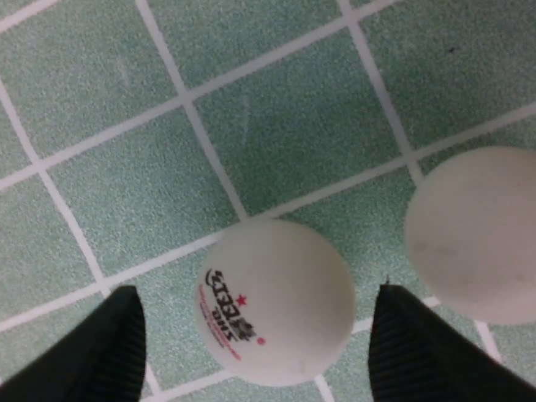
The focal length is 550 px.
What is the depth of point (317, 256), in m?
0.122
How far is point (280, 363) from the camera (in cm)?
12.0
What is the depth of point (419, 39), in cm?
14.0
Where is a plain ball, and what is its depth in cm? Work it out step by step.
Location: (503, 233)
Opposite edges: (490, 323), (514, 147)
Apparent span = sqrt((514 - 490)^2 + (323 - 147)^2) = 178 px
True span: about 3.8 cm
Distance = focal length * true span / apparent span = 550 * 3.8 / 178 = 11.7 cm
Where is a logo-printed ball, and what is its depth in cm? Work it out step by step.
Location: (272, 304)
Opposite edges: (195, 299), (356, 306)
Apparent span = sqrt((356 - 195)^2 + (306 - 299)^2) = 161 px
True span: about 3.6 cm
Distance = focal length * true span / apparent span = 550 * 3.6 / 161 = 12.3 cm
